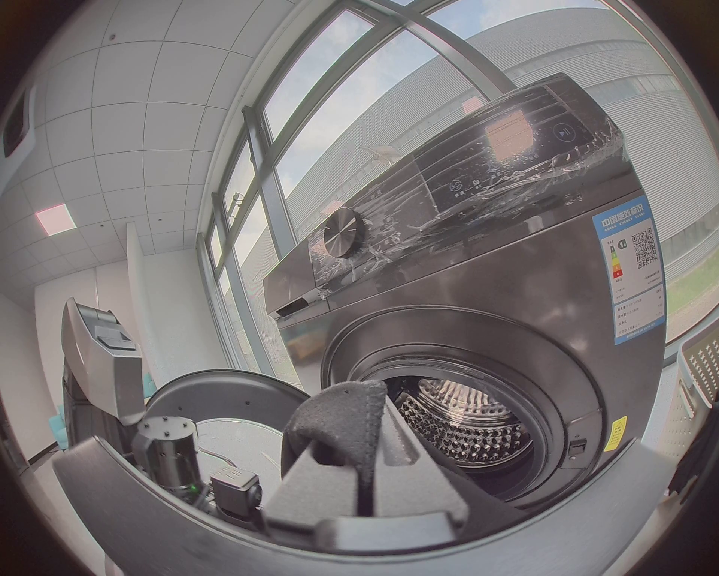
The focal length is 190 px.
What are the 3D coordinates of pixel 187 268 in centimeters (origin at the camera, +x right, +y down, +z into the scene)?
(-345.8, -37.0, 307.8)

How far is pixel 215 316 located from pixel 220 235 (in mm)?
1535

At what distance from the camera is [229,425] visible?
10.00 inches

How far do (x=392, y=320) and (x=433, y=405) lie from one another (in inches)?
18.51

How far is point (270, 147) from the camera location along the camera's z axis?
1367 millimetres

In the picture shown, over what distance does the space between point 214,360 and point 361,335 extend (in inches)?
157.36

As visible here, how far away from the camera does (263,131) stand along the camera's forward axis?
139.9cm

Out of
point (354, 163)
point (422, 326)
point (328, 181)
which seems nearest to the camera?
point (422, 326)

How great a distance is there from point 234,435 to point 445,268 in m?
0.411

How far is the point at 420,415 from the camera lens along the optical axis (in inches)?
20.36

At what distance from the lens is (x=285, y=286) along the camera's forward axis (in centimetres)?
34.2

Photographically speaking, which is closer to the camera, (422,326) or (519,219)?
(519,219)

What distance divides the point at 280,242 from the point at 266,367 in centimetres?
185.0

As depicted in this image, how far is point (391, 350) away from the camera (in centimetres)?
24.3

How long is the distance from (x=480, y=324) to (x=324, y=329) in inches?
8.79

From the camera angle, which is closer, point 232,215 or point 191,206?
point 232,215

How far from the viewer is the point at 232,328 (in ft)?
9.979

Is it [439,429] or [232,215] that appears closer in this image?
[439,429]

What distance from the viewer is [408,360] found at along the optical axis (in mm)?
225

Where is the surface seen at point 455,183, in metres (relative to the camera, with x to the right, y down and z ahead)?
(0.081, -0.088, 0.144)

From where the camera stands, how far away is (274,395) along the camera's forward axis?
0.981ft

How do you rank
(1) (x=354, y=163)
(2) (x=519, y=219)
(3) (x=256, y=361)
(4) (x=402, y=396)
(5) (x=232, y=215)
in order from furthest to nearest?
(3) (x=256, y=361) → (5) (x=232, y=215) → (1) (x=354, y=163) → (4) (x=402, y=396) → (2) (x=519, y=219)

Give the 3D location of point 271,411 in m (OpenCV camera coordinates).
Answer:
(-0.157, 0.221, 0.289)
